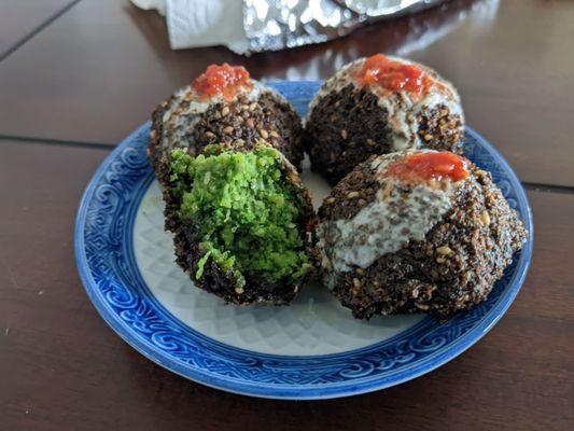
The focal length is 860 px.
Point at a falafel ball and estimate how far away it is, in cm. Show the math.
Location: (416, 234)
Endpoints: (319, 249), (519, 221)
Size in pixels = √((519 - 319)² + (249 - 221)²) = 202 px
True size ≈ 6.3 cm
Distance = focal length × true size / size in pixels = 860 × 6.3 / 202 = 26.8 cm
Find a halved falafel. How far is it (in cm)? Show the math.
Location: (239, 223)
Endpoints: (181, 150), (290, 301)
Size in pixels = √((290 - 181)² + (301 - 150)²) = 186 px
True size ≈ 6.1 cm
Distance = focal length × true size / size in pixels = 860 × 6.1 / 186 = 28.2 cm
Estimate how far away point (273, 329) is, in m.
0.287
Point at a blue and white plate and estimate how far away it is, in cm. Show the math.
Location: (260, 331)
Endpoints: (79, 263), (483, 334)
Size in pixels = √((483 - 79)² + (334 - 263)²) = 410 px
True size ≈ 13.6 cm
Distance = focal length × true size / size in pixels = 860 × 13.6 / 410 = 28.5 cm
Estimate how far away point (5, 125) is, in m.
0.405
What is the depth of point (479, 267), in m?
0.268
